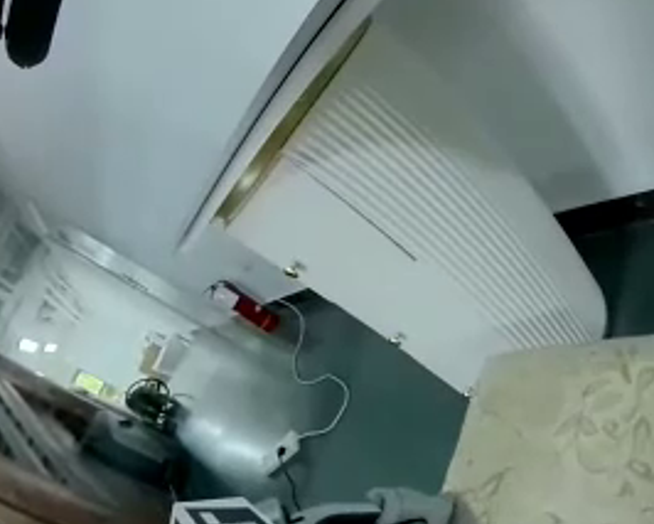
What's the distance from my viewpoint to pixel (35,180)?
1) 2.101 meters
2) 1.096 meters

1

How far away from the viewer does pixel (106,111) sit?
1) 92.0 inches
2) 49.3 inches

2

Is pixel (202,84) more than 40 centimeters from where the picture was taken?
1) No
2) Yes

2

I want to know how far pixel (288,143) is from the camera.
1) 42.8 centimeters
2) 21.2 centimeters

1

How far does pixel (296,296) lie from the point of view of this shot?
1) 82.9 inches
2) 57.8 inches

1

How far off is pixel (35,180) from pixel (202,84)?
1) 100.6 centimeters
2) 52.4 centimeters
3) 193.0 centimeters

3

